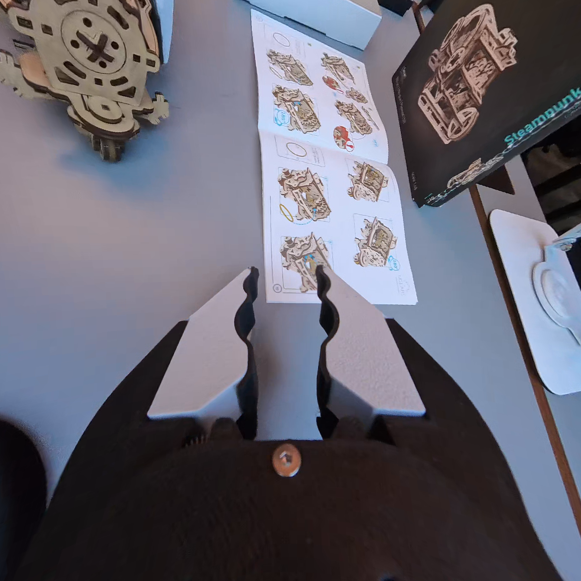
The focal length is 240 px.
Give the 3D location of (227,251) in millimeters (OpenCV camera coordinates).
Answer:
(-43, -27, 167)

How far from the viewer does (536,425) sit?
23.8 cm

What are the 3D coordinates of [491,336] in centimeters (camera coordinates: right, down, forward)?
(20.6, 4.7, 25.0)

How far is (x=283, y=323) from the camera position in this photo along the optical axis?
0.168m

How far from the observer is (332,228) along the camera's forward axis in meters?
0.205

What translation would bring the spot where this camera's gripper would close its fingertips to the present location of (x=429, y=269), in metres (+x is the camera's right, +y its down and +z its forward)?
(0.138, -0.007, 0.087)

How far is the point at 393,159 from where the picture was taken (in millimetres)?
269

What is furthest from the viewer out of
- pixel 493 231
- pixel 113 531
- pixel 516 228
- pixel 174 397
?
pixel 516 228

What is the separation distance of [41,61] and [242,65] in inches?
6.48

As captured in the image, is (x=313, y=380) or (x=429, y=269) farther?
(x=429, y=269)

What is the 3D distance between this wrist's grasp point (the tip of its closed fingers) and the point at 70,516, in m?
0.127

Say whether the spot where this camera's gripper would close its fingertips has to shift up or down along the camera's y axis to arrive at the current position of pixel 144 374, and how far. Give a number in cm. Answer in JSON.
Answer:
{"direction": "down", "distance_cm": 3.8}

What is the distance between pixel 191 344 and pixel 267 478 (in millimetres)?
50

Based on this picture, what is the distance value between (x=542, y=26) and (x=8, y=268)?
35.9 cm

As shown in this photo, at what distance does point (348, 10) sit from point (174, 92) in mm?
233

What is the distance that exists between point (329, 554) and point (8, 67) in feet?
0.679

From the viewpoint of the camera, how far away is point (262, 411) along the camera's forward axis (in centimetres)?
14.8

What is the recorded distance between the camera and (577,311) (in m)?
0.313

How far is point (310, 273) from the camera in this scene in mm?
187

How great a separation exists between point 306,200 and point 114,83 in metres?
0.132

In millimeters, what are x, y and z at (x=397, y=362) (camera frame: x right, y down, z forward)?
(33, 22, 76)

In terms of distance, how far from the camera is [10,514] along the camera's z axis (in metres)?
0.090

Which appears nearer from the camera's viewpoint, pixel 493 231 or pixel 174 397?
pixel 174 397

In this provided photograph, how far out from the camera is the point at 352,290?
0.364 feet

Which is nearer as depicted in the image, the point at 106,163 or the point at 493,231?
the point at 106,163

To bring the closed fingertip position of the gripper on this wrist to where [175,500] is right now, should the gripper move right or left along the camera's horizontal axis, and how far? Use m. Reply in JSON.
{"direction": "left", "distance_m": 0.019}

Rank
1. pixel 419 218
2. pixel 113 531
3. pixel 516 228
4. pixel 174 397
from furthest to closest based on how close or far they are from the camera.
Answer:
1. pixel 516 228
2. pixel 419 218
3. pixel 174 397
4. pixel 113 531
